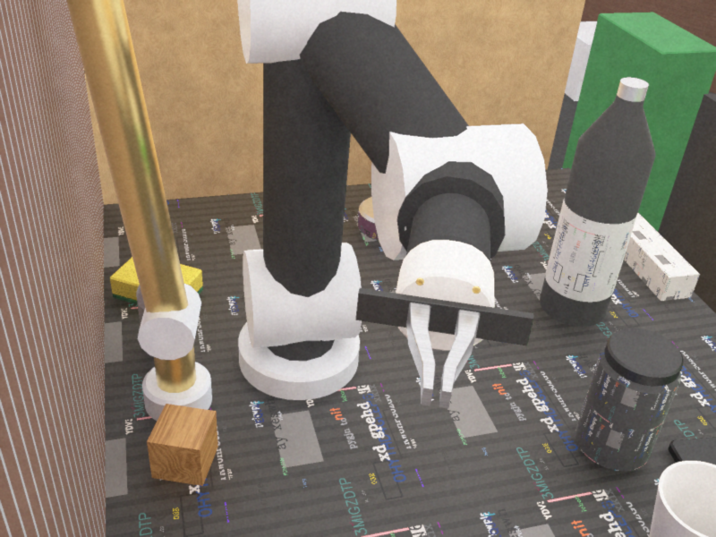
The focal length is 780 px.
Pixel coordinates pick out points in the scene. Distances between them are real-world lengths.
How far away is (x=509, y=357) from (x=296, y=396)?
26.8 centimetres

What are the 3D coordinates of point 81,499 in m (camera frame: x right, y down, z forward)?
(-0.202, 0.169, 0.568)

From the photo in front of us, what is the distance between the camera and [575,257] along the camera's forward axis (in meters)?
0.947

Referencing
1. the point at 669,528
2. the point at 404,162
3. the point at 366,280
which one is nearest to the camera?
the point at 404,162

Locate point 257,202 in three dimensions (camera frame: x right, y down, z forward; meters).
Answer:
(-0.156, -0.102, 1.202)

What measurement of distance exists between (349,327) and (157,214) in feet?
0.811

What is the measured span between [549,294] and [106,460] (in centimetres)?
57.0

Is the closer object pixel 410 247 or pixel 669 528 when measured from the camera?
pixel 410 247

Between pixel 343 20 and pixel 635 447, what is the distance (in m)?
0.502

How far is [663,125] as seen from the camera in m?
2.380

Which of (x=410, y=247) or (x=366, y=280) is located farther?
(x=366, y=280)

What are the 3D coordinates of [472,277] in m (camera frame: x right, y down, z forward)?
(0.069, 0.006, 0.467)

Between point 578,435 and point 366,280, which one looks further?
point 366,280

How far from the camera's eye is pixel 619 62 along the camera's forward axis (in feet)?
7.969

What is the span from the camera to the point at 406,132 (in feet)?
1.989

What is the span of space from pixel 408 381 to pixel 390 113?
0.384 m

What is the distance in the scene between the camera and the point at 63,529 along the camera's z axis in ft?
1.536

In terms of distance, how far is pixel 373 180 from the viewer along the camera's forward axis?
2.207ft

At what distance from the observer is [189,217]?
1157 mm

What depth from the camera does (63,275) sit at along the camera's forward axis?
0.598 metres

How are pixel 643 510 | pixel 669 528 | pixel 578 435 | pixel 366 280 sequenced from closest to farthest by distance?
pixel 669 528 < pixel 643 510 < pixel 578 435 < pixel 366 280

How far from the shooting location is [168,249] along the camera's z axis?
71.6 centimetres

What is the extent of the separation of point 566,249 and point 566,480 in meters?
0.292
